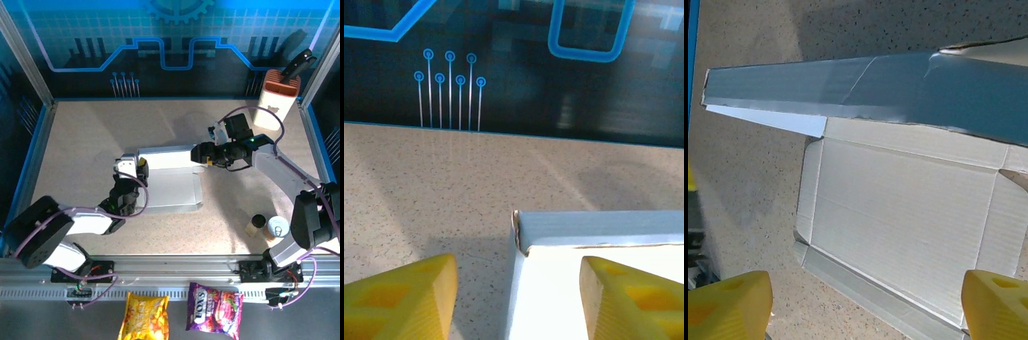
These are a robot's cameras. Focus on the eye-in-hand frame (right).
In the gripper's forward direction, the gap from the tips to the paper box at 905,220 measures 15.1 cm.
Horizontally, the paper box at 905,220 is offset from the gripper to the right.
